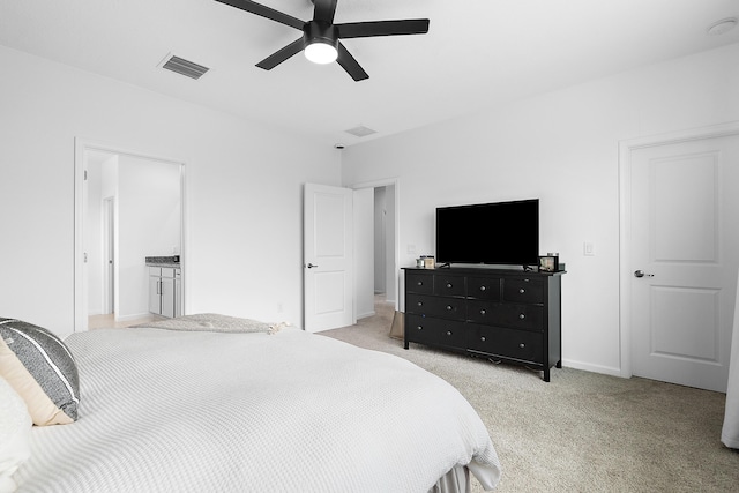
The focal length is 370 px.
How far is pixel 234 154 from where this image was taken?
420 centimetres

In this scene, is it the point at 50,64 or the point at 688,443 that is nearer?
the point at 688,443

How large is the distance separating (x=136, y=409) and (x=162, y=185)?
5.81 m

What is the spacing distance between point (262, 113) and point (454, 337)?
10.4 ft

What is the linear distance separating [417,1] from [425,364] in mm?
2901

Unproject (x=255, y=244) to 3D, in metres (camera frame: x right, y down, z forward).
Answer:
(-1.35, -0.03, 4.38)

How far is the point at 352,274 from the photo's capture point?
5.31 m

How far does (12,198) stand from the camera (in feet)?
9.23

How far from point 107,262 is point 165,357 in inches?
226

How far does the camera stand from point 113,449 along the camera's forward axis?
31.7 inches

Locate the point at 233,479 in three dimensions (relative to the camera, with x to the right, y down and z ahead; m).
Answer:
(-0.29, 0.50, 0.79)

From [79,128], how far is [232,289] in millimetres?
2027

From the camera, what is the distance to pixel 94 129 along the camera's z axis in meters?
3.20

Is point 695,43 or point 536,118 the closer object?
point 695,43

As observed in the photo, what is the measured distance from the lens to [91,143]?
3.18m

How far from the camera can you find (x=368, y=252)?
257 inches

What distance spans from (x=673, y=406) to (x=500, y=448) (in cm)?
147

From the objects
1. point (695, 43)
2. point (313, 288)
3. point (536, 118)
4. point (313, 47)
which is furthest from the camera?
point (313, 288)

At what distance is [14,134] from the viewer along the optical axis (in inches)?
111

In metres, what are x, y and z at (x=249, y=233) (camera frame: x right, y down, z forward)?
(-1.41, -0.15, 4.33)

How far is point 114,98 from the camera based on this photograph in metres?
3.30

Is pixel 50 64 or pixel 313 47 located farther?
pixel 50 64

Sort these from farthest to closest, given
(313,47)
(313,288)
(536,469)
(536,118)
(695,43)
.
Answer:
(313,288) → (536,118) → (695,43) → (313,47) → (536,469)
